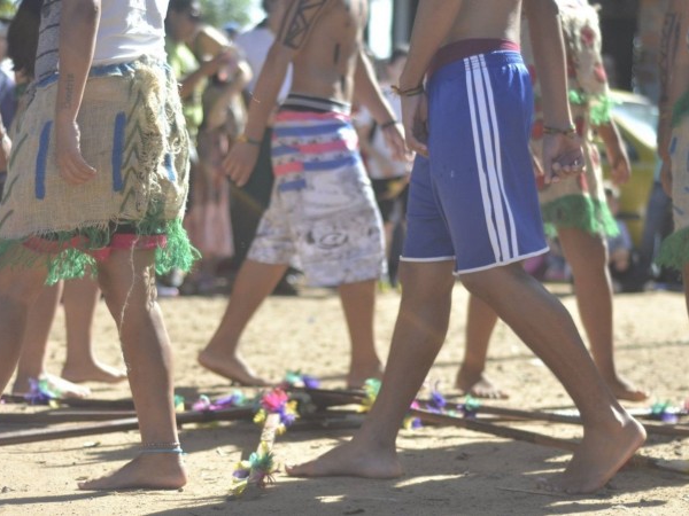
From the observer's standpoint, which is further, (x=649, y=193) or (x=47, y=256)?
(x=649, y=193)

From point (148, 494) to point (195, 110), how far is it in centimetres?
1405

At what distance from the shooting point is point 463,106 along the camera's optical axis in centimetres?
837

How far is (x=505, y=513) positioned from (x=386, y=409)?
1.09 m

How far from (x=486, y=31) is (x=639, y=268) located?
1598 cm

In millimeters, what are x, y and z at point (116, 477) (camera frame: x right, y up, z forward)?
(-731, -706, 8463)

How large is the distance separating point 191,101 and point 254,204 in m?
1.11

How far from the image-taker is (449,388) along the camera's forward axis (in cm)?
1330

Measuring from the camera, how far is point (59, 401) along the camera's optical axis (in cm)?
1166

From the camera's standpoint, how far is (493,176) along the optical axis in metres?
8.24

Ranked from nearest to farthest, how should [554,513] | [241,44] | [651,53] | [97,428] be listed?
[554,513] → [97,428] → [241,44] → [651,53]

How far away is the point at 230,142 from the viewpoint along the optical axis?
23086 millimetres

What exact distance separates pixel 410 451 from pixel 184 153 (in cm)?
187

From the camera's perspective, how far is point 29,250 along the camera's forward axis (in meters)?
8.23

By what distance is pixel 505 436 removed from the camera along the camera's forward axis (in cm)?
997

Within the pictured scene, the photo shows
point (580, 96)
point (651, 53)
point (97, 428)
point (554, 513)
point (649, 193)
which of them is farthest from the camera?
point (651, 53)

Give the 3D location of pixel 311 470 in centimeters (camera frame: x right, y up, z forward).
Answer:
(-11, -72, 890)

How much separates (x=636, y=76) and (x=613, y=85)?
24.0ft

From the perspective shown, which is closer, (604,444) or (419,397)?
(604,444)

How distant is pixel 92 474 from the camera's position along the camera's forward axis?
9.12m

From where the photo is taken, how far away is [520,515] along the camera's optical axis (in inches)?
311

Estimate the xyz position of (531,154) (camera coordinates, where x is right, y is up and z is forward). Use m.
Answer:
(0.61, 0.34, 8.57)

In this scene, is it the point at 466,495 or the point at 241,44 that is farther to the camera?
the point at 241,44
